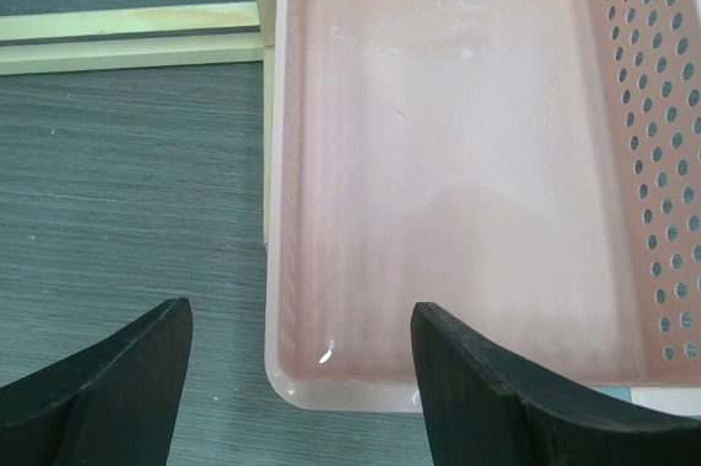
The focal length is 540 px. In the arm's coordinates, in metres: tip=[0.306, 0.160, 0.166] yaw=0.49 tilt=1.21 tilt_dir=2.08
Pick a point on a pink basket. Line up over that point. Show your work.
Pink basket: pixel (509, 171)
Where the gripper would land: (313, 372)
Gap right in the image ≈ 0.119 m
Gap up in the image ≈ 0.119 m
Image right, in the arm's axes = (cos(yaw), sin(yaw)) = (cos(0.49), sin(0.49)) = (0.882, 0.471)
Image up, in the arm's axes = (-sin(yaw), cos(yaw)) = (-0.471, 0.882)
Move = gap right × image right + gap up × image up = 0.119 × (0.882, 0.471) + 0.119 × (-0.471, 0.882) = (0.049, 0.161) m
New position = tip + move = (0.306, 0.160) + (0.049, 0.161) = (0.355, 0.321) m
Distance to move = √(0.049² + 0.161²) = 0.168 m
Lined up before the move (within 0.02 m)? 0.168 ≥ 0.02, so no
